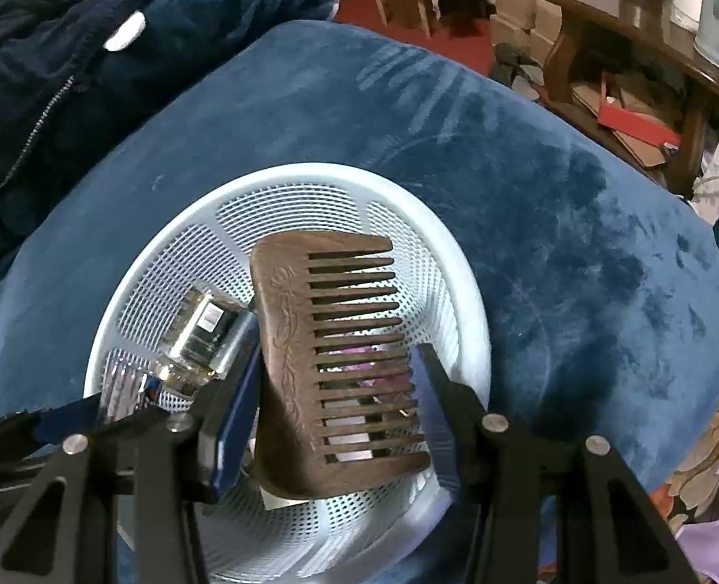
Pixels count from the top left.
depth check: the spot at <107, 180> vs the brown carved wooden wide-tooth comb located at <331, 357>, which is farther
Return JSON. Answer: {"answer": "spot at <107, 180>"}
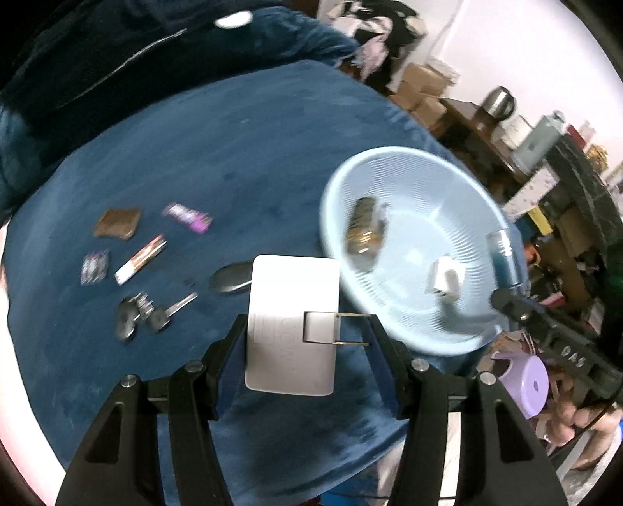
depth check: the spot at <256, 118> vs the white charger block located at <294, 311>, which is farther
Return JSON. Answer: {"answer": "spot at <256, 118>"}
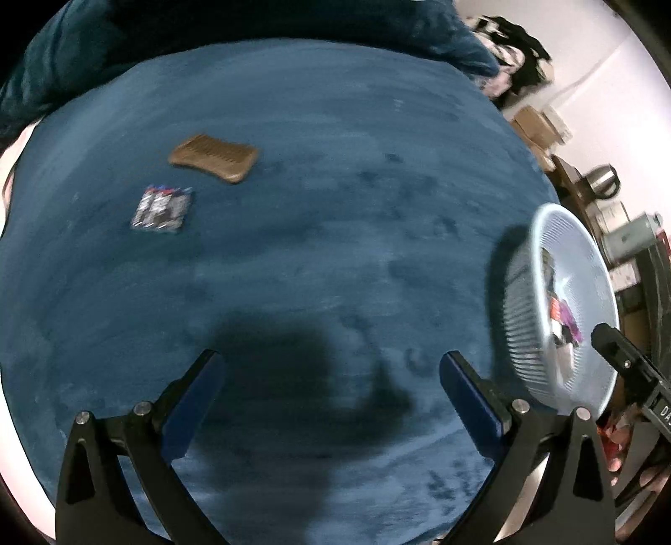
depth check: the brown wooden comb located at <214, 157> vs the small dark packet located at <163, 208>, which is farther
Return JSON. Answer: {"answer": "brown wooden comb"}
